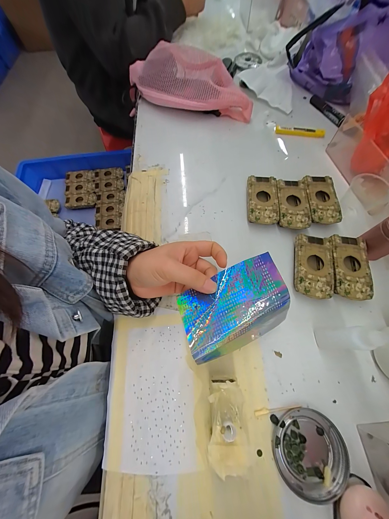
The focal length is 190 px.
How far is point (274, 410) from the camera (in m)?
0.23
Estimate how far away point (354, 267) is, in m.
0.28
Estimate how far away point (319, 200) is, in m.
0.33
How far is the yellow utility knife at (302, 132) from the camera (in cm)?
42.4
